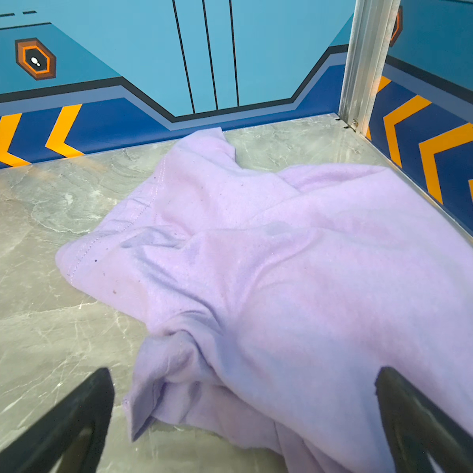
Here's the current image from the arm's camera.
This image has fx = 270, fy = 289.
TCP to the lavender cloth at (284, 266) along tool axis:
3.0 in
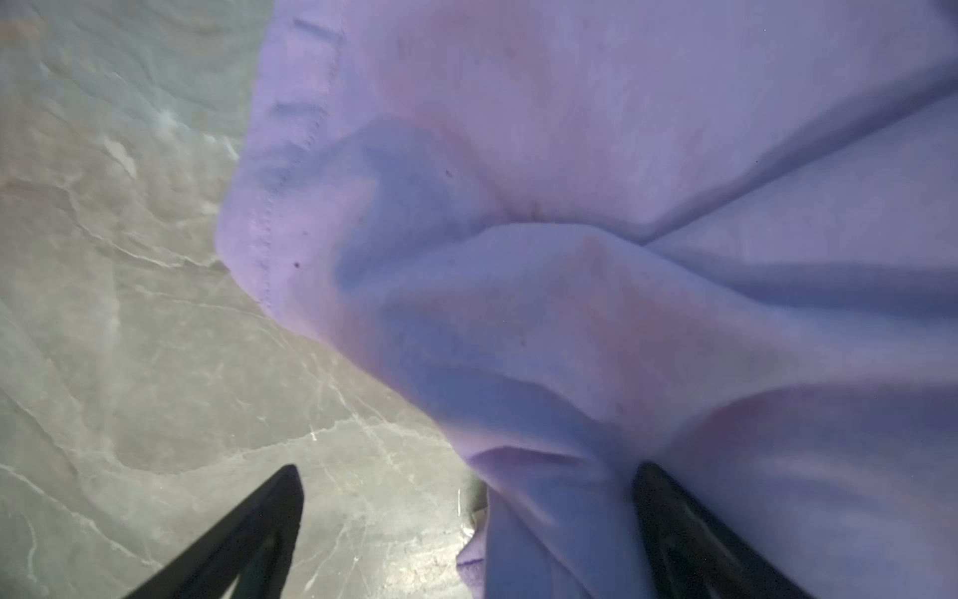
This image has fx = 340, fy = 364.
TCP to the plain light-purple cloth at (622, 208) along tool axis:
1.8 in
